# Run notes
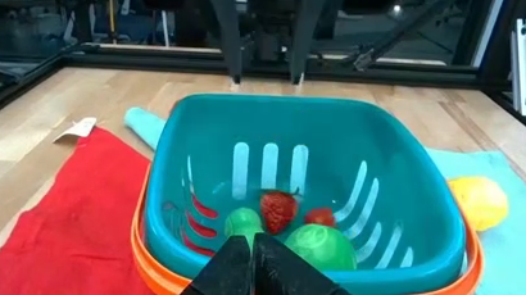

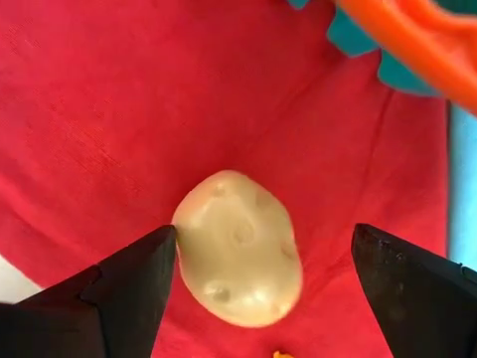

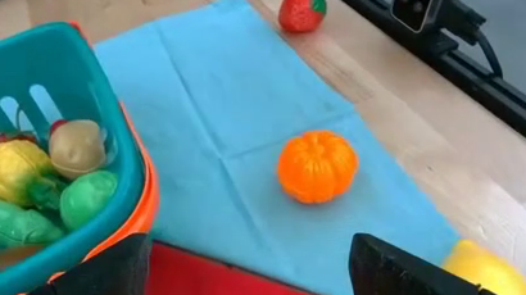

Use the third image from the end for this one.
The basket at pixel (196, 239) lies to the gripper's left.
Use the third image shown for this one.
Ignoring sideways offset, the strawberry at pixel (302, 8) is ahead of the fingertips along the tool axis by 33.1 cm.
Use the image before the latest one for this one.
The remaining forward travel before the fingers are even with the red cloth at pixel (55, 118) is 2.1 cm.
